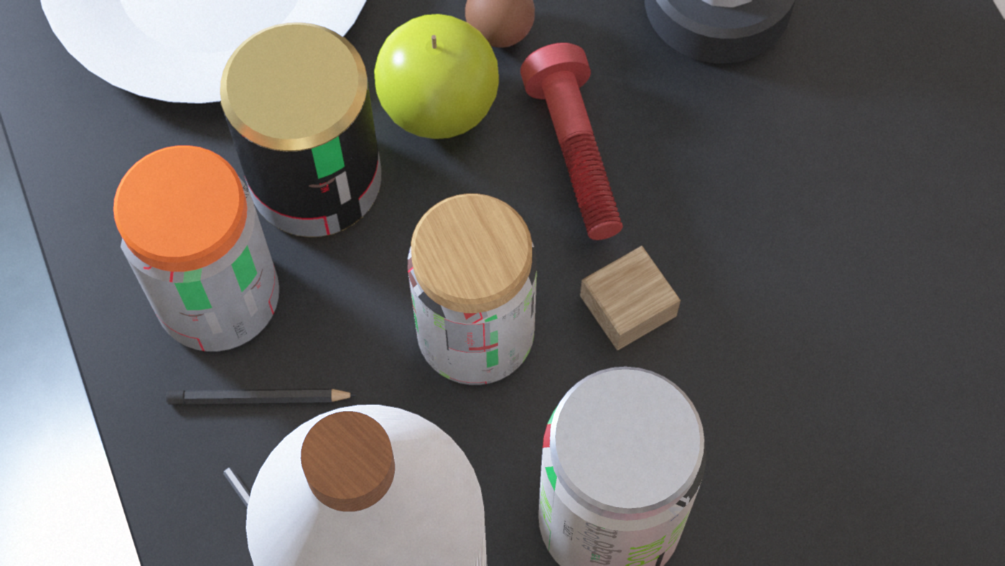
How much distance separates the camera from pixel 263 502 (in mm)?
597

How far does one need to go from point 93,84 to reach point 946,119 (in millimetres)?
489

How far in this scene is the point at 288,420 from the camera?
86.9cm

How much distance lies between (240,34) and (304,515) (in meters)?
0.46

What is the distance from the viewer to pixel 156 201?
0.79 metres

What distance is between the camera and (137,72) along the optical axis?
0.93 meters

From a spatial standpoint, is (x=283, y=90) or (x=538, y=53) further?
(x=538, y=53)

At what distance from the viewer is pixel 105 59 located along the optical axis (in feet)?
3.07

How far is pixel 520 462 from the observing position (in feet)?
2.82

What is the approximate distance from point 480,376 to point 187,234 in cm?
17.3

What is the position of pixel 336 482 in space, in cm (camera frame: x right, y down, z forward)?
(-5.4, 6.5, 53.4)

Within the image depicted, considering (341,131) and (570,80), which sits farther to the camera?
(570,80)

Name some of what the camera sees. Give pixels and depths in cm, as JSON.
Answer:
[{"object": "jar", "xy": [473, 288], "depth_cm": 77.6}]

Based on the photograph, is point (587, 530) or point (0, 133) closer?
point (587, 530)

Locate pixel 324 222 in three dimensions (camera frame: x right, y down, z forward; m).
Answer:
(-0.096, -0.033, 0.891)

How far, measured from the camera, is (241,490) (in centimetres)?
84.9

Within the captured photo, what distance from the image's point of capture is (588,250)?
90.7 cm

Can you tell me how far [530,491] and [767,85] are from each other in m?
0.28
